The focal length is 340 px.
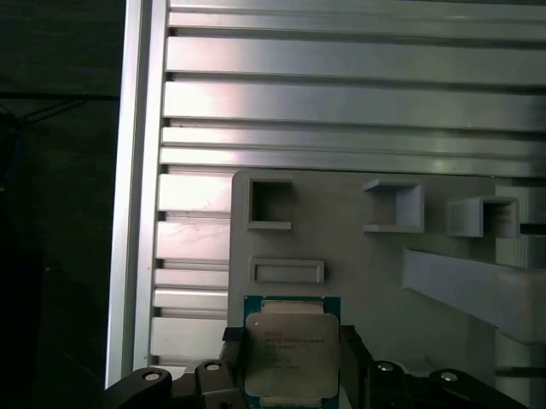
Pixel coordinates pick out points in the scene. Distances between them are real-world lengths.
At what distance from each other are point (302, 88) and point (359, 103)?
5.0 centimetres

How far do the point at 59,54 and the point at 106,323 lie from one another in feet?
3.062

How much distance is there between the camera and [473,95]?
288 millimetres

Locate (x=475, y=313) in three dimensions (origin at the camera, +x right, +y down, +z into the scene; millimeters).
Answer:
(110, 57, 180)

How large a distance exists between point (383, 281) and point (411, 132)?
12.8 cm

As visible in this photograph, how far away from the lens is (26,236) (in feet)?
3.708

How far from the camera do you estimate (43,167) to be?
114.5 cm

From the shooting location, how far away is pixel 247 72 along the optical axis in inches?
11.36

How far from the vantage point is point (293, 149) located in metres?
0.286

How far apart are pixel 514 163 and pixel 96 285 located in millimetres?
1181

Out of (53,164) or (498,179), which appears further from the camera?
(53,164)

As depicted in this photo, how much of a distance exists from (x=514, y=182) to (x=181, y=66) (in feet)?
0.989

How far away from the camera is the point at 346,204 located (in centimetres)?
27.6

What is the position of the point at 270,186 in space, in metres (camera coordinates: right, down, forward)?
(-0.001, -0.017, 0.272)

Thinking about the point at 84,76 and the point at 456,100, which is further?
the point at 84,76

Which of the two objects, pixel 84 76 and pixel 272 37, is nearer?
pixel 272 37

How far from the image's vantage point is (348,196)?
27.7cm

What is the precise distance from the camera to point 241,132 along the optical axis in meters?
0.287

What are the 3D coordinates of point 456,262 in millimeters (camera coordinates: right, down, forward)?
(109, 32, 199)

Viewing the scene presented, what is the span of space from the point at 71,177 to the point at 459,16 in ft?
3.943

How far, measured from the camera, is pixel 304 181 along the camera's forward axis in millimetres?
278
